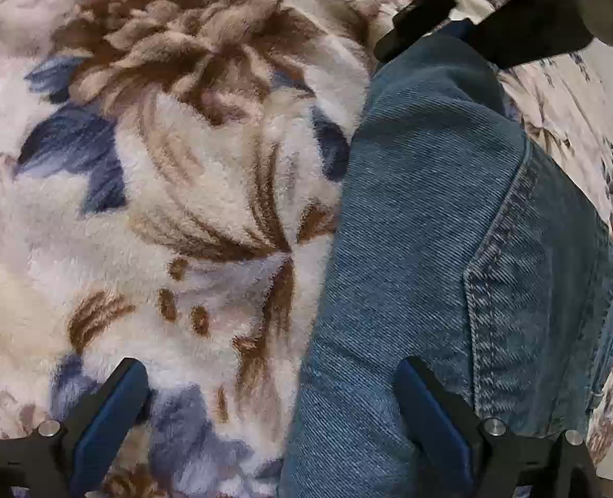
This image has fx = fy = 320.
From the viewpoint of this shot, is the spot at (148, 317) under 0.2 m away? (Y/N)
Y
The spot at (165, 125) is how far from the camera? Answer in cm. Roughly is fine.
around 13 cm
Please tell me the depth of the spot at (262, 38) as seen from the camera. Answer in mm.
around 153 mm
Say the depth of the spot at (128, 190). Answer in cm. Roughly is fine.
around 12 cm
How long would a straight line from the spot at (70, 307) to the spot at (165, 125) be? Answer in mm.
around 95 mm
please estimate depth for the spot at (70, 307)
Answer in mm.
around 109 mm
